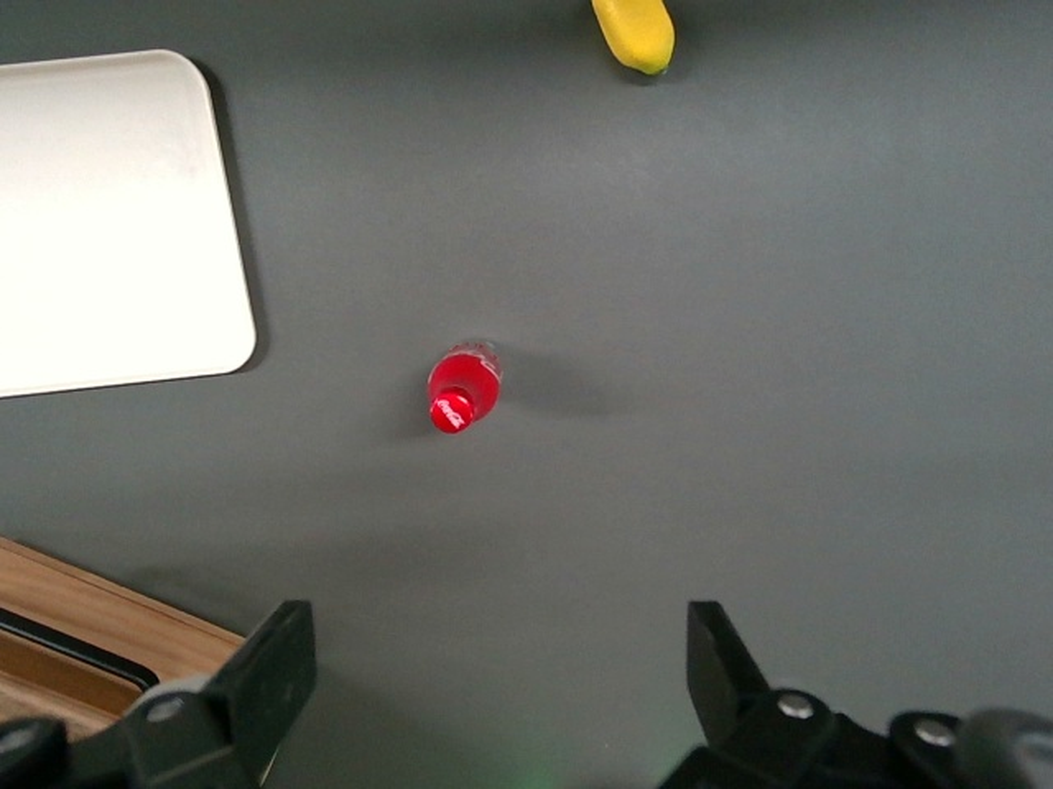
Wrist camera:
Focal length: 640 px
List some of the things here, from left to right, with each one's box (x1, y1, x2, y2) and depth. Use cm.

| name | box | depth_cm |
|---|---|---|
| white tray | [0, 51, 255, 396] | 55.3 |
| red bottle | [428, 340, 502, 434] | 44.0 |
| yellow banana | [592, 0, 675, 76] | 47.7 |

